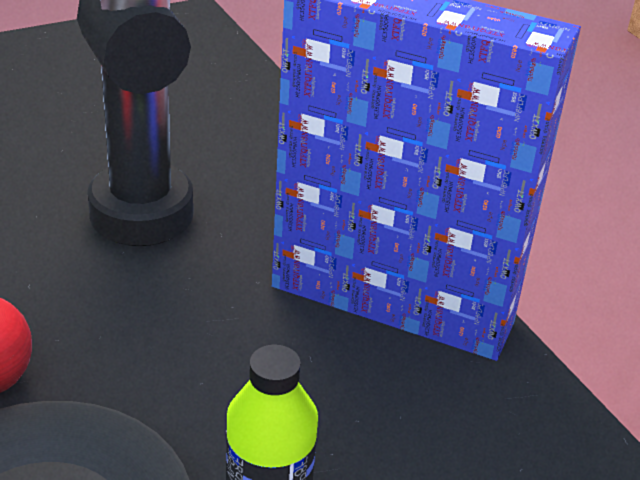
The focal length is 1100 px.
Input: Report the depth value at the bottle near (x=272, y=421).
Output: 66 centimeters.
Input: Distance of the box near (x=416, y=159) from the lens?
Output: 81 centimeters.
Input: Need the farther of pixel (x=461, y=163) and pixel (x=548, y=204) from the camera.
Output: Pixel (x=548, y=204).
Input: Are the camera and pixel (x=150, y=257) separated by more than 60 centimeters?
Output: Yes.
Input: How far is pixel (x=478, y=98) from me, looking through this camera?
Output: 76 centimeters.
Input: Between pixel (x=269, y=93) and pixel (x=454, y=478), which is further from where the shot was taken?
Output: Pixel (x=269, y=93).
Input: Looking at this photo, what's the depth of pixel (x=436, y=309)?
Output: 88 centimeters.
